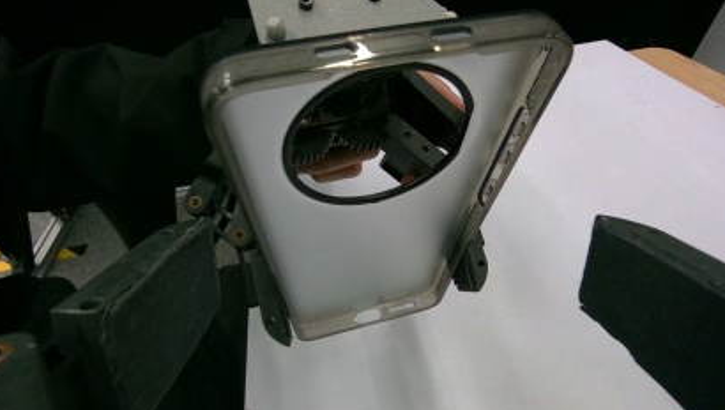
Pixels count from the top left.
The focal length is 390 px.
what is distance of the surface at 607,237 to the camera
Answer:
about 84 millimeters
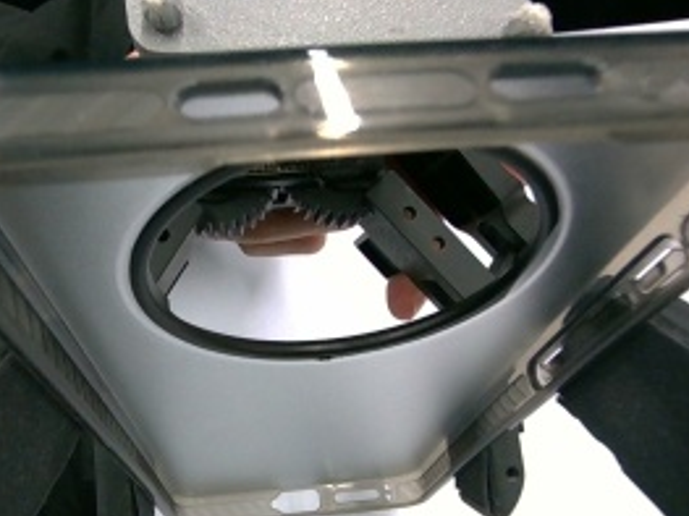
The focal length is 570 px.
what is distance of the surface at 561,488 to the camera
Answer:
about 228 millimeters
